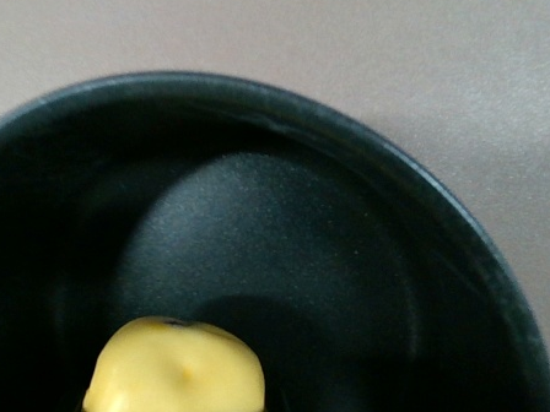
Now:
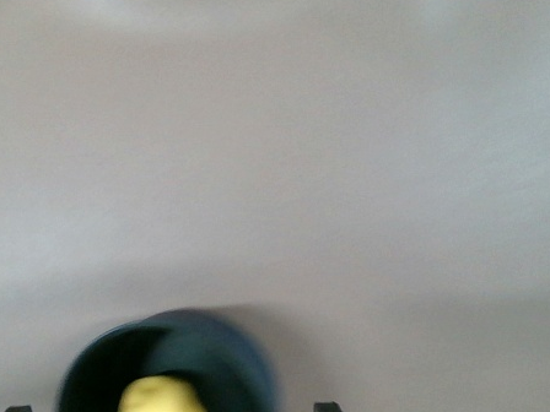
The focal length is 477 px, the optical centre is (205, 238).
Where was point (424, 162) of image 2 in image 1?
out of view
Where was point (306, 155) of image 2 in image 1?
out of view
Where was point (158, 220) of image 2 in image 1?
out of view
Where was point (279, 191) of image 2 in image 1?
out of view
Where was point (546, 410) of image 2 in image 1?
out of view
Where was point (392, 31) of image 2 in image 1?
out of view
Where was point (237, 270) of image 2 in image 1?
[344, 46]
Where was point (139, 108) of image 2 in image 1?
out of view
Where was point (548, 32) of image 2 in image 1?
out of view
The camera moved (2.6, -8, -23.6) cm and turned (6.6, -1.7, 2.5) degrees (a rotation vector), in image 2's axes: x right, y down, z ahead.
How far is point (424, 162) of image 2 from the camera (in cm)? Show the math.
In image 1: out of view, so can't triangulate
Depth: about 37.3 cm
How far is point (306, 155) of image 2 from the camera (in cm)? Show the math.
In image 1: out of view, so can't triangulate
Depth: about 39.7 cm
